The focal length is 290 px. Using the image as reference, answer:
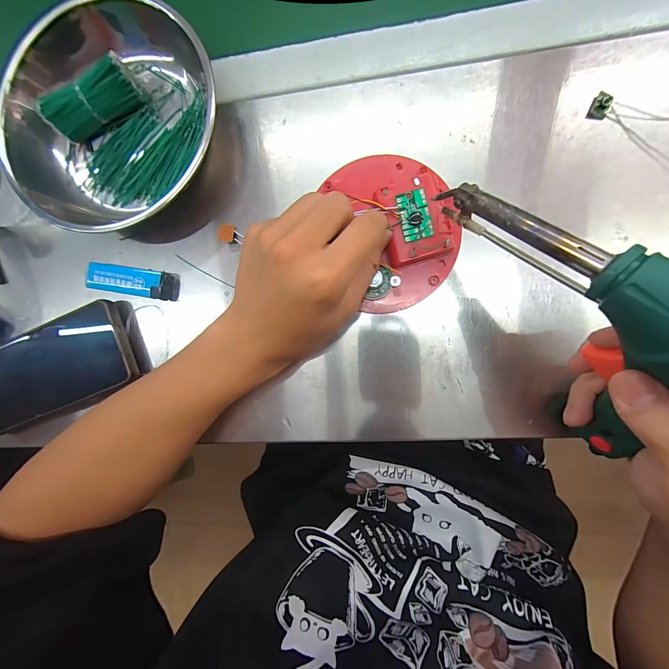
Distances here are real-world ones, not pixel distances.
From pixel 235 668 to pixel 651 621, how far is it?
1.006 feet

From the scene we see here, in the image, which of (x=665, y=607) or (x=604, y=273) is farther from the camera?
(x=665, y=607)

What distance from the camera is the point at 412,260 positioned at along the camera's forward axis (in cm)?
21.7

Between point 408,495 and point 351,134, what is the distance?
32.8 centimetres

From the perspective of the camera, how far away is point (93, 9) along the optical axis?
21.5cm

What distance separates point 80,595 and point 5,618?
32mm

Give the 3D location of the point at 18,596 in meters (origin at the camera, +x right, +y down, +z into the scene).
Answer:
(-0.185, 0.154, 0.173)

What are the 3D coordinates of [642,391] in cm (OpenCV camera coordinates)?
(13.9, 2.6, 13.3)

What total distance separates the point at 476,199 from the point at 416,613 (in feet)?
1.000

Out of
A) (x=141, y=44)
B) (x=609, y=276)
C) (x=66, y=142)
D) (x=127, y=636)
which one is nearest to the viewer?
(x=609, y=276)

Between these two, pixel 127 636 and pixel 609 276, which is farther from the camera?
pixel 127 636

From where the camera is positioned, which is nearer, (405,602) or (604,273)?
(604,273)

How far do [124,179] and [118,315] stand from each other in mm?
121

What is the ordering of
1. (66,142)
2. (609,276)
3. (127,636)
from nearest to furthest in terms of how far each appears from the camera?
(609,276) → (127,636) → (66,142)

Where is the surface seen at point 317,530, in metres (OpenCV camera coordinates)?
(-0.014, 0.157, 0.237)

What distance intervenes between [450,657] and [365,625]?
0.060 m

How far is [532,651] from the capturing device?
0.722ft

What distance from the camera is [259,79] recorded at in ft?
0.830

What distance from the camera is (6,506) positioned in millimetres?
212

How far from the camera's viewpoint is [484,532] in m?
0.264

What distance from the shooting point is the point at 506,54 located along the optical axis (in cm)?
22.9

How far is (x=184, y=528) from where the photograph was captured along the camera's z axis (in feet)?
3.572

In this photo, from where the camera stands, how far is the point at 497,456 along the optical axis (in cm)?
31.9
